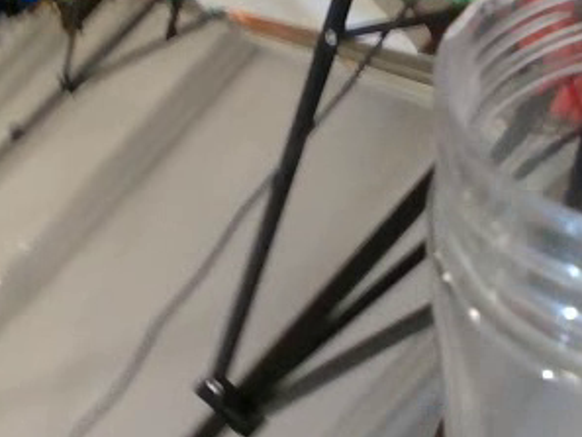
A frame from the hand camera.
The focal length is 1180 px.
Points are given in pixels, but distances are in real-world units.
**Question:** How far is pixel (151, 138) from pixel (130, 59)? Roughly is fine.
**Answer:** 0.6 metres.

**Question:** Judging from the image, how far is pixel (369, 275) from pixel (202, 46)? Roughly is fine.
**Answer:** 2.1 metres.

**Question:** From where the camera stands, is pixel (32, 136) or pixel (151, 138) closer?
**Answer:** Pixel (151, 138).

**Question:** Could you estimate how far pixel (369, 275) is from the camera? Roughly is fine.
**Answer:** 1.0 metres.

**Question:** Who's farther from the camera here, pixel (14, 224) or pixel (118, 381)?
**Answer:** Pixel (14, 224).

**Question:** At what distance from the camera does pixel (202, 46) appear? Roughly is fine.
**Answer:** 3.1 metres.

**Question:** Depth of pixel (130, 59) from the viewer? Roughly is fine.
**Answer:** 3.4 metres.

